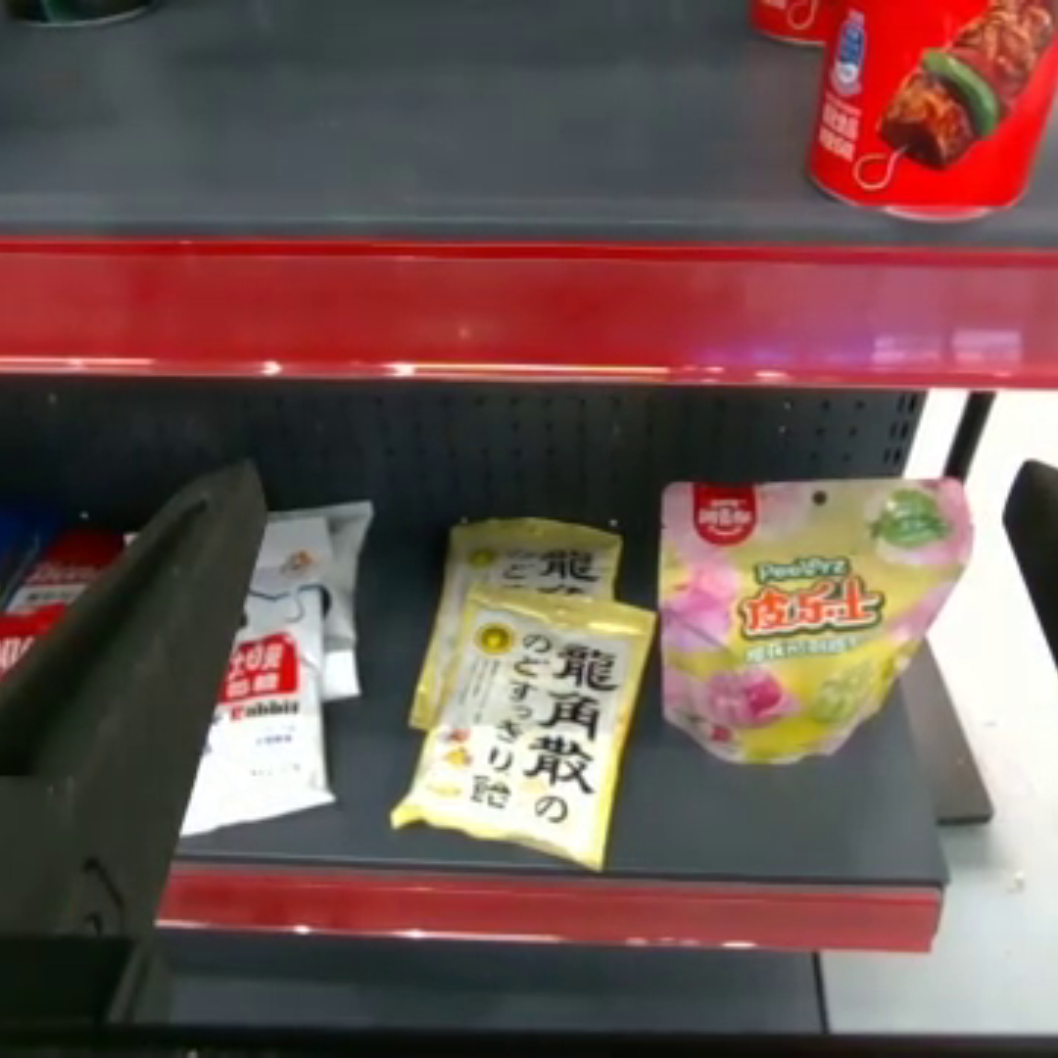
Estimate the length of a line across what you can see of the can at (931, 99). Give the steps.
Real size ≈ 6.0 cm
Endpoints: (823, 83), (1047, 117)
Size in the image = √((1047 − 823)² + (117 − 83)²) = 227 px
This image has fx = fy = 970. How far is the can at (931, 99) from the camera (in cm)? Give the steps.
Distance = focal length × real size / size in the image = 970 × 6.0 / 227 = 25.6 cm
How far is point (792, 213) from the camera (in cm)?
27.3
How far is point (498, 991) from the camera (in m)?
0.936
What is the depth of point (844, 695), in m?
0.602
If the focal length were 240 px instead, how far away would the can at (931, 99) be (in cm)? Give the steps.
Distance = focal length × real size / size in the image = 240 × 6.0 / 227 = 6.3 cm
